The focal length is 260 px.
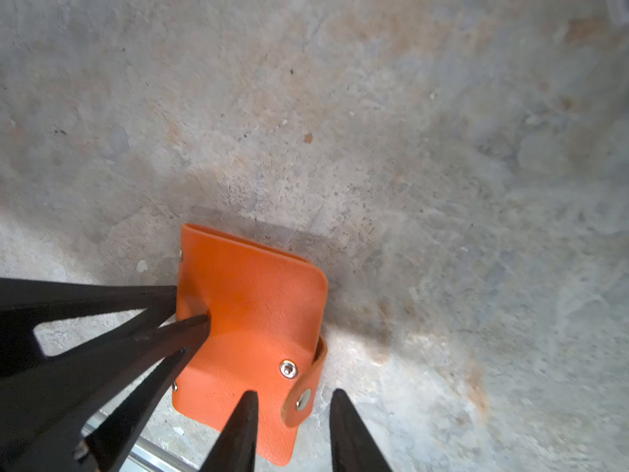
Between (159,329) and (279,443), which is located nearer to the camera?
(159,329)

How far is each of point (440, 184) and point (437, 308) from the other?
0.159 feet

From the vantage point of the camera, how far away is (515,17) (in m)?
0.095

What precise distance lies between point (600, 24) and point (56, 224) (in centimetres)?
26.5

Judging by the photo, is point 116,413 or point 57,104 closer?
point 116,413

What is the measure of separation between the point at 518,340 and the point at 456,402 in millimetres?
37

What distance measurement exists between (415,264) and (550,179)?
5.1cm

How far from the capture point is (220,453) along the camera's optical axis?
0.060 metres

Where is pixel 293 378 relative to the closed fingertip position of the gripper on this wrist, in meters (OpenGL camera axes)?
(0.000, -0.006, -0.031)

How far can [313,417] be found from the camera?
0.460ft

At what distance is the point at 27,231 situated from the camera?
16.5 cm

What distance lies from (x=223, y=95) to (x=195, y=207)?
0.168 feet

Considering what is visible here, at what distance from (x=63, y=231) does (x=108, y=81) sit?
0.312 feet

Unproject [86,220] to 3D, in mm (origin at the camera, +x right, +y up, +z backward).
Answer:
(-141, 9, -151)

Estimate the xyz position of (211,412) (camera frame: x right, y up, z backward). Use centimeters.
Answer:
(-5.7, -9.0, -13.5)

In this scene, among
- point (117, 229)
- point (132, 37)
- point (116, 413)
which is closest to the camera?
point (116, 413)

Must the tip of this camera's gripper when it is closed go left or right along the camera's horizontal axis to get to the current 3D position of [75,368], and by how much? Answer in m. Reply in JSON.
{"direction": "left", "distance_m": 0.064}

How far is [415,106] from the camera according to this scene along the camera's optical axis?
0.105 metres

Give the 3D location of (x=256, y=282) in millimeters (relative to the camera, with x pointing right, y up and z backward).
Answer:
(-27, -20, -118)

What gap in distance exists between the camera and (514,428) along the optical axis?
11.9 centimetres

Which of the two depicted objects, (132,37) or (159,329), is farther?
(132,37)

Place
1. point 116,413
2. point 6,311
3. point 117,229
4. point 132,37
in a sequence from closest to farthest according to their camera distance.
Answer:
point 6,311, point 116,413, point 132,37, point 117,229

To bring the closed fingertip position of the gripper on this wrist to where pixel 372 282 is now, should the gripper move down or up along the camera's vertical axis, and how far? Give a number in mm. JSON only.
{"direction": "up", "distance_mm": 37}

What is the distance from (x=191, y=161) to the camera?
12.9 centimetres

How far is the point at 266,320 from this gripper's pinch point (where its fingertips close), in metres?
0.037

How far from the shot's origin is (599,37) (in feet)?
0.303

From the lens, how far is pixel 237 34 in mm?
114
